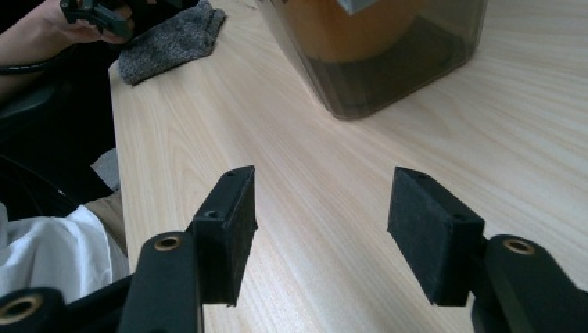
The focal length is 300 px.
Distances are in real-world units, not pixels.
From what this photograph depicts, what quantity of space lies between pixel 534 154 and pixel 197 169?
0.806 ft

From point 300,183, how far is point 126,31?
0.311m

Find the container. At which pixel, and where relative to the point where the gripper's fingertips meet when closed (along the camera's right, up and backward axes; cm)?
[375,47], offset (4.2, 8.0, -7.5)

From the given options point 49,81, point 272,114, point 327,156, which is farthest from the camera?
point 49,81

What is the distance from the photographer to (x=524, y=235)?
0.144 m

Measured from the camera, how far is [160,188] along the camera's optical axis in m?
0.278

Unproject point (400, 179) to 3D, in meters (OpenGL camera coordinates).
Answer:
(0.034, -0.004, -0.098)

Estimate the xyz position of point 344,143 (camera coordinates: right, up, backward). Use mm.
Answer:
(38, 17, -224)

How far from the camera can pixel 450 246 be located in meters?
0.071

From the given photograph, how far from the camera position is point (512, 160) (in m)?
0.168

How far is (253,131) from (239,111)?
41 millimetres

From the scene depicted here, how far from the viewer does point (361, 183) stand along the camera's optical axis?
197mm

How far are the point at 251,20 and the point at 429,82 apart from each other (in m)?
0.317

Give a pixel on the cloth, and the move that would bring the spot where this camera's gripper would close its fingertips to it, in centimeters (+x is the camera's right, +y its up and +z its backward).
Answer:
(169, 38), offset (-18.7, 19.1, -31.8)

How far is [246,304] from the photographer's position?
0.176m

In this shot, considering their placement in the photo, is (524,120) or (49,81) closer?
(524,120)

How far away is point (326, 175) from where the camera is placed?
21.3 centimetres

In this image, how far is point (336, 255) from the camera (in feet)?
0.568

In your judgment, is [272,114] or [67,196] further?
[67,196]
